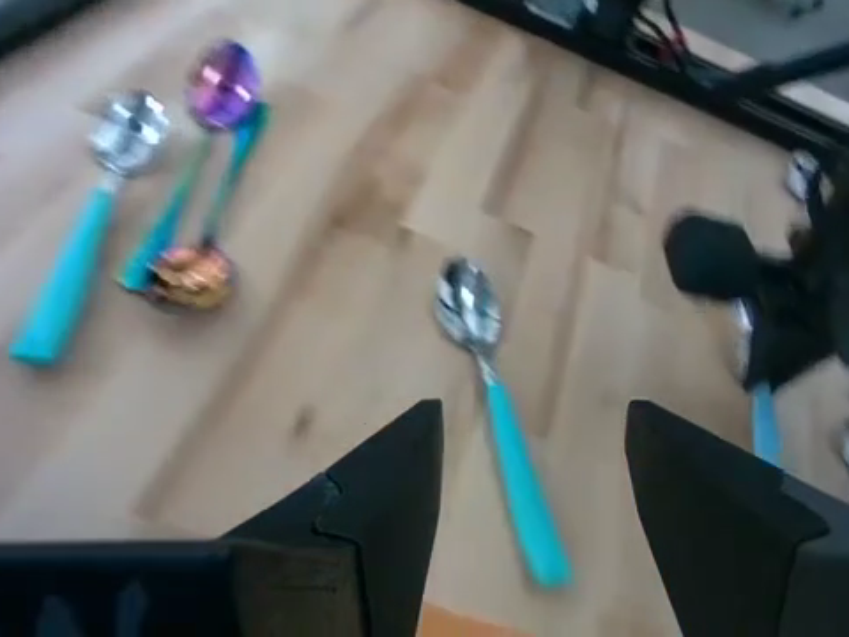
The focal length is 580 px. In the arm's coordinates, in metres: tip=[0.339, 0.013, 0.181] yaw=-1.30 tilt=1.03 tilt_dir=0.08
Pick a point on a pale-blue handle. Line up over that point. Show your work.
Pale-blue handle: pixel (45, 335)
Going straight down, the gripper lands at: (382, 615)
Offset right in the image ≈ -0.174 m
Offset up in the image ≈ 0.106 m
Image right, in the arm's axes = (cos(yaw), sin(yaw)) = (cos(-1.30), sin(-1.30)) = (0.267, -0.964)
Image up, in the arm's axes = (-sin(yaw), cos(yaw)) = (0.964, 0.267)
Move = offset right × image right + offset up × image up = -0.174 × (0.267, -0.964) + 0.106 × (0.964, 0.267) = (0.056, 0.196) m
Goal = tip + move = (0.339, 0.013) + (0.056, 0.196) = (0.395, 0.209) m
Length of the move = √(0.056² + 0.196²) = 0.204 m
Lined up to begin with (within 0.02 m)? 0.204 ≥ 0.02, so no
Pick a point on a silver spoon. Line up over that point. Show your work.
Silver spoon: pixel (469, 317)
Going straight down, the gripper lands at: (382, 615)
Offset right in the image ≈ 0.033 m
Offset up in the image ≈ 0.165 m
Image right, in the arm's axes = (cos(yaw), sin(yaw)) = (cos(-1.30), sin(-1.30)) = (0.267, -0.964)
Image up, in the arm's axes = (-sin(yaw), cos(yaw)) = (0.964, 0.267)
Move = offset right × image right + offset up × image up = 0.033 × (0.267, -0.964) + 0.165 × (0.964, 0.267) = (0.168, 0.012) m
Goal = tip + move = (0.339, 0.013) + (0.168, 0.012) = (0.507, 0.025) m
Length of the move = √(0.168² + 0.012²) = 0.168 m
Lined up to begin with (within 0.02 m)? 0.168 ≥ 0.02, so no
